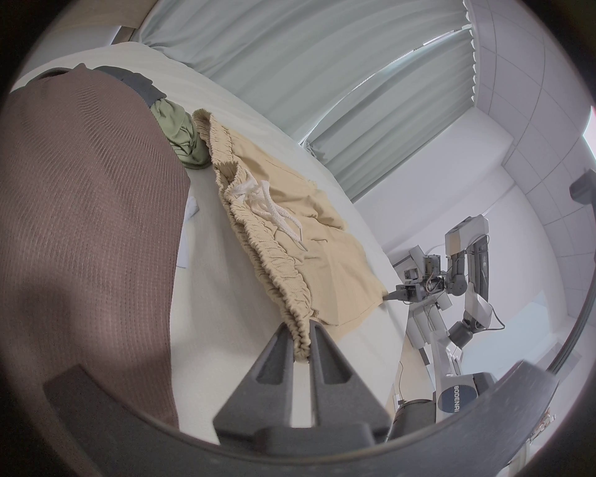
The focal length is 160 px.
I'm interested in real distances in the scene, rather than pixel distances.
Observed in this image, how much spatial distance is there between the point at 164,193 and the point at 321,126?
146.0 cm

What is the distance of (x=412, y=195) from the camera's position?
1.932m

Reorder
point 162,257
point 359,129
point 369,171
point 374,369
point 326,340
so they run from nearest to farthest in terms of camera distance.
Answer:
point 326,340, point 162,257, point 374,369, point 359,129, point 369,171

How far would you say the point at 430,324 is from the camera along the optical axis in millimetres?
1706

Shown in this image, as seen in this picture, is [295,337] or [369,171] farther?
[369,171]

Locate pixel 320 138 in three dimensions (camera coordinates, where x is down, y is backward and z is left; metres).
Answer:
(-0.924, -1.330, -0.205)

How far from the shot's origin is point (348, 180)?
189.6cm

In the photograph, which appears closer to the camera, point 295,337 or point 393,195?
point 295,337

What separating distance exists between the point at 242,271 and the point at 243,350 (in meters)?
0.078

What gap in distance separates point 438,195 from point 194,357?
9.037 ft

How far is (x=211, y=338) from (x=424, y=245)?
107.86 inches

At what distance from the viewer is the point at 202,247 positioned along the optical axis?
144 mm

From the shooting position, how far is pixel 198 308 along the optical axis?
0.108 metres

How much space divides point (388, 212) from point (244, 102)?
216.1cm

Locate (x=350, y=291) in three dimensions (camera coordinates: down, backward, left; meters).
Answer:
(0.101, -0.292, -0.102)

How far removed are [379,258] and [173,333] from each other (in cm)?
89.4

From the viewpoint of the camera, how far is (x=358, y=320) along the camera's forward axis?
0.266m

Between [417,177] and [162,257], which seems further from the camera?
[417,177]

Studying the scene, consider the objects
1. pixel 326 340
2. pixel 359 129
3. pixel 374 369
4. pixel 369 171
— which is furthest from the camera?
pixel 369 171

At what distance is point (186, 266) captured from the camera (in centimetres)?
12.1

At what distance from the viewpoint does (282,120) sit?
105.9 centimetres

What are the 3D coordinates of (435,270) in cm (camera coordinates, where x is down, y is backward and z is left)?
(11.1, -44.0, -47.2)

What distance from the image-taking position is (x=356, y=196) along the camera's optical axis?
2233mm
